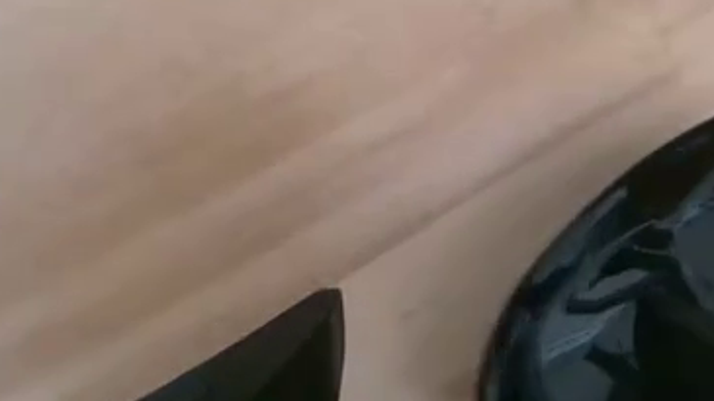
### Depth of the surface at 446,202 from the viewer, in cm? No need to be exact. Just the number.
13

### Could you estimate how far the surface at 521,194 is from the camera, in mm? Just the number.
129

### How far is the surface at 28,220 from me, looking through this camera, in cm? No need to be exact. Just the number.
11

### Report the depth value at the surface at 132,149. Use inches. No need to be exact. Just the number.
4

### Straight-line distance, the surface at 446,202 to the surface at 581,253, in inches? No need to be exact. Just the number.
1

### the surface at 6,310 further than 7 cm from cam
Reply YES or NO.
YES

